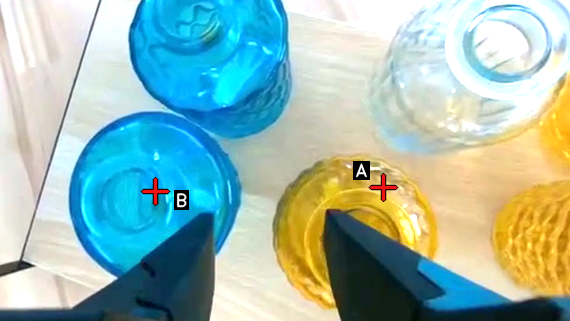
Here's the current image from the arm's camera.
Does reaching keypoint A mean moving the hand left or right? Right.
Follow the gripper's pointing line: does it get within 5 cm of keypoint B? Yes.
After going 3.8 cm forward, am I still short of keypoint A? No.
